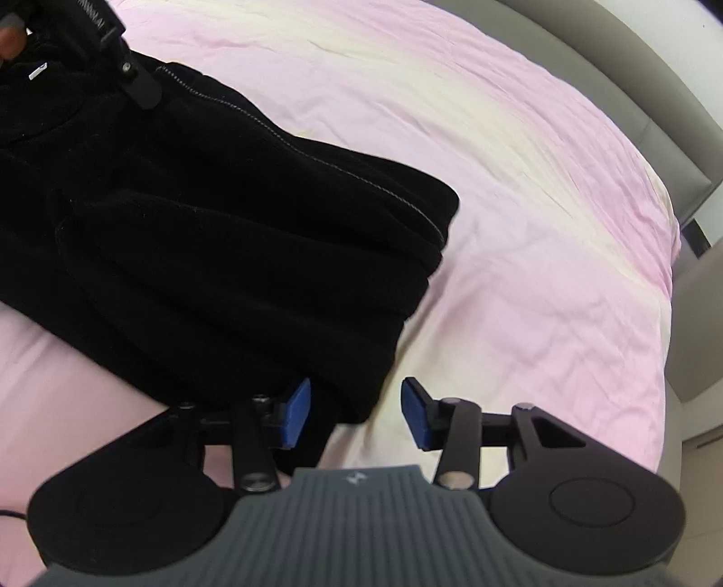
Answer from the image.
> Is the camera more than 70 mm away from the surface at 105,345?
Yes.
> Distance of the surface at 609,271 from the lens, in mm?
376 mm.
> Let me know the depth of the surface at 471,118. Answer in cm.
43.4 cm.
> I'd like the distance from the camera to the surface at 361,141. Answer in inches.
12.9 in.
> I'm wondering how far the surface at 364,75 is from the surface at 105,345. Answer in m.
0.475 m.
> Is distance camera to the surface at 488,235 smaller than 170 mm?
No.
